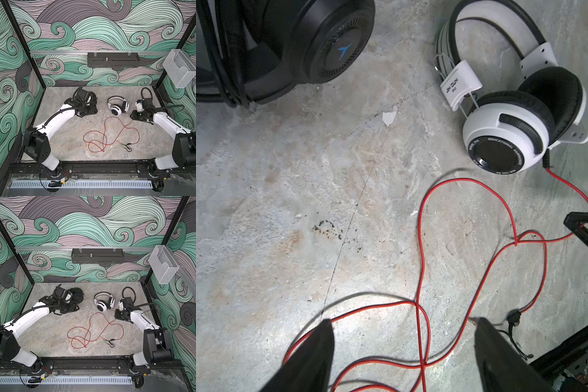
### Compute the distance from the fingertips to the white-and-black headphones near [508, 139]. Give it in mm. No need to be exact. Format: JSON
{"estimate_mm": 213}

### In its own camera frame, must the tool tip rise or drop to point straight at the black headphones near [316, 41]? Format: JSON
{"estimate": "up"}

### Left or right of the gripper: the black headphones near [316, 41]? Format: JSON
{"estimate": "left"}

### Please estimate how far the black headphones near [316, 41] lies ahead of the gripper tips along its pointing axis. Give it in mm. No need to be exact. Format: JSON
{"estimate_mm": 123}

